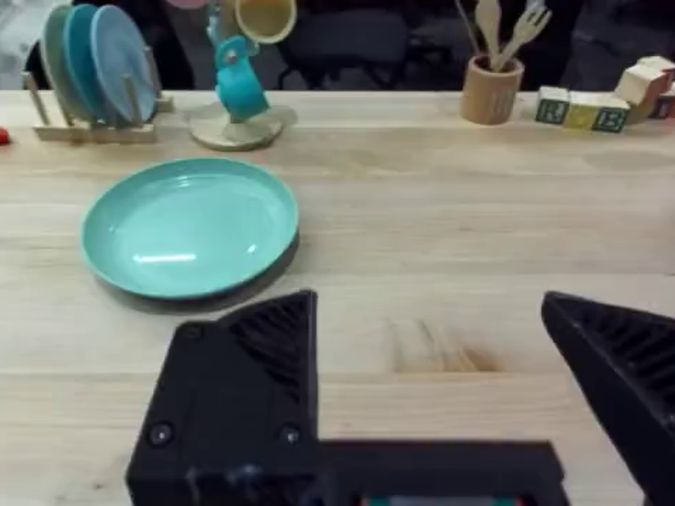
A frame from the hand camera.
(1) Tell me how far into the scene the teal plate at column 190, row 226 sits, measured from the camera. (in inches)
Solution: 17 inches
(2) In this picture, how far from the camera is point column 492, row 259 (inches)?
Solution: 17 inches
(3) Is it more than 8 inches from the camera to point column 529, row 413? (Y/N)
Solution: Y
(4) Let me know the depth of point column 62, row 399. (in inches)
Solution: 13 inches
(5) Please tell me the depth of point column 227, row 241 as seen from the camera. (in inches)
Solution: 17 inches
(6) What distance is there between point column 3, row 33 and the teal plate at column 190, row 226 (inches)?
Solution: 37 inches
